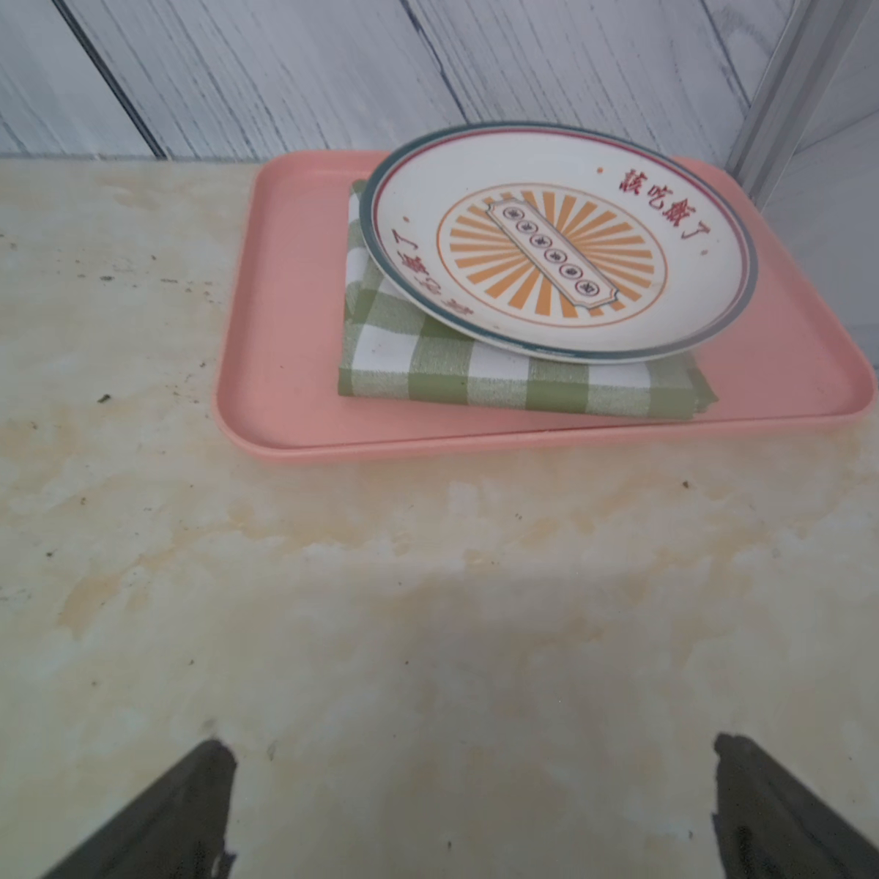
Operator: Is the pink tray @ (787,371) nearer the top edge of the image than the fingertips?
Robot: Yes.
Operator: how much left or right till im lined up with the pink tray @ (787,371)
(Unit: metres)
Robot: 0.154 metres right.
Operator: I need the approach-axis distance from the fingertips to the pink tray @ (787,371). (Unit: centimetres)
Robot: 18.1 centimetres.
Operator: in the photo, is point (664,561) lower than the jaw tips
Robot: No.
